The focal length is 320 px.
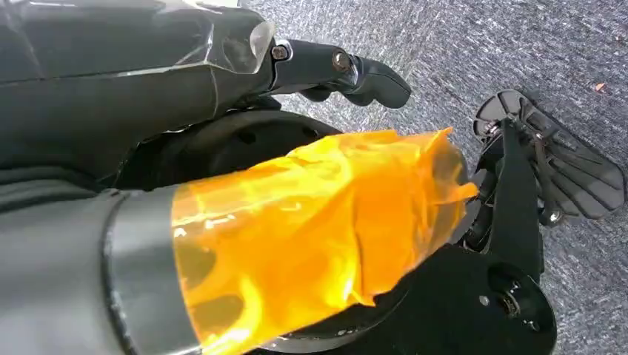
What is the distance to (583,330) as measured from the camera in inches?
13.91

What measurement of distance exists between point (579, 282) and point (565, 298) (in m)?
0.03

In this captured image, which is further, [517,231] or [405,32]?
[405,32]

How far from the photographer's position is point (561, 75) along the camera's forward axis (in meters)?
0.34

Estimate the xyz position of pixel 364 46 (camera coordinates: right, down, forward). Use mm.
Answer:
(71, -224, 523)

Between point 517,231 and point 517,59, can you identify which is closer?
point 517,231

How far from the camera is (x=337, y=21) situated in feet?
1.82

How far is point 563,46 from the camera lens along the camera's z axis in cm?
33.1

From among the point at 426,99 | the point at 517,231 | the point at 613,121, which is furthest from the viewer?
the point at 426,99

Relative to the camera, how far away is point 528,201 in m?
0.23

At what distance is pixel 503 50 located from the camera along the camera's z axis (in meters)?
0.37

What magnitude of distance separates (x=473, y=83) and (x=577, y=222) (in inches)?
7.87

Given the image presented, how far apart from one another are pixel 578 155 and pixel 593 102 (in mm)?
55

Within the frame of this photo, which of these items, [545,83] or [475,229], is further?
[545,83]

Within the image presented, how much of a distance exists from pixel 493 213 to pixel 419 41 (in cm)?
32.5

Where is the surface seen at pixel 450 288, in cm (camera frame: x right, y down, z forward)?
(5.9, 4.8, 14.7)

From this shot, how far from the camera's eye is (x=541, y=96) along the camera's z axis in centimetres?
35.4

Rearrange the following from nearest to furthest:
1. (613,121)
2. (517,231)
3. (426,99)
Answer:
(517,231) < (613,121) < (426,99)

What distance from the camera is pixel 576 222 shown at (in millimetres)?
344

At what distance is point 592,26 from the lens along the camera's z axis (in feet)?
1.02

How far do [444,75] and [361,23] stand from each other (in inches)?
6.91

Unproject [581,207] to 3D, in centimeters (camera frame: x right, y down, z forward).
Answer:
(27.6, 2.6, 33.5)

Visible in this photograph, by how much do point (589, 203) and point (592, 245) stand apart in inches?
1.89
